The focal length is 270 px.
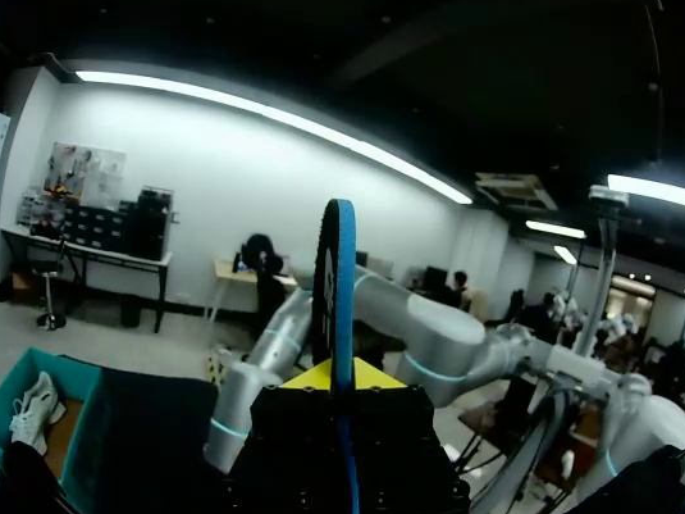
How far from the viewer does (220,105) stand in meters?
2.550

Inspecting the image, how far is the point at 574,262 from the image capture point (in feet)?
17.258

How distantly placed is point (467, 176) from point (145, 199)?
4650mm

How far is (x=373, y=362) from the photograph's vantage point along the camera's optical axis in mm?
2792

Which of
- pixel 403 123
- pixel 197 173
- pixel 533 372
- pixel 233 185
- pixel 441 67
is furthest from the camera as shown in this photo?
pixel 403 123

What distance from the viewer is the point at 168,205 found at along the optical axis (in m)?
2.189

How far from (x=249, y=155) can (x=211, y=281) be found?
5.005 ft

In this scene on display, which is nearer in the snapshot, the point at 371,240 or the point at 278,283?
the point at 278,283

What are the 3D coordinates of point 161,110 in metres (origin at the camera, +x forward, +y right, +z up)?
(2.206, -2.031, 1.639)

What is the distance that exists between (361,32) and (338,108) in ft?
3.754

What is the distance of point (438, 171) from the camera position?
3.876 metres

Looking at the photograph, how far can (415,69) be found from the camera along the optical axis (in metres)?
2.382

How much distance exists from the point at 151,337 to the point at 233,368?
8.047ft

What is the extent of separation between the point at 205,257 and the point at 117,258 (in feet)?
3.624

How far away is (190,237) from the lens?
2.678 metres

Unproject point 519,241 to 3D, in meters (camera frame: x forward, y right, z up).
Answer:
(5.973, 4.603, 0.406)

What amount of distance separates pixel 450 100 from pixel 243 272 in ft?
10.419

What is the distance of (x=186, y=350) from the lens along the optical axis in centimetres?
212.3

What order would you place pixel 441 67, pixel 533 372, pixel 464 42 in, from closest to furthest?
pixel 533 372, pixel 464 42, pixel 441 67

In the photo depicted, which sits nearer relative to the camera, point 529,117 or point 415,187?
point 529,117

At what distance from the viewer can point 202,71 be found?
2.097 m

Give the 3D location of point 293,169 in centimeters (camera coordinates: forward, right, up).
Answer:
(316.0, -59.7, 106.5)

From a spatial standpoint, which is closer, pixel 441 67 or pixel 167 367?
pixel 167 367
